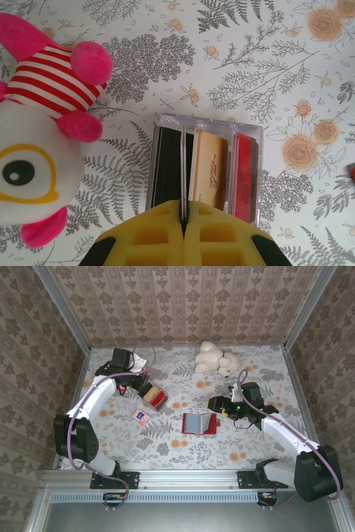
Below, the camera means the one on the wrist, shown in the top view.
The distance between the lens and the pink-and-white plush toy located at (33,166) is 17.8cm.
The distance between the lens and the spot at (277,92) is 26.5cm.
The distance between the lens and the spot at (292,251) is 23.8cm.
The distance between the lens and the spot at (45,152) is 18.5cm.
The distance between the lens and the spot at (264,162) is 25.3cm.
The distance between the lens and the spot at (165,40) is 27.4cm.
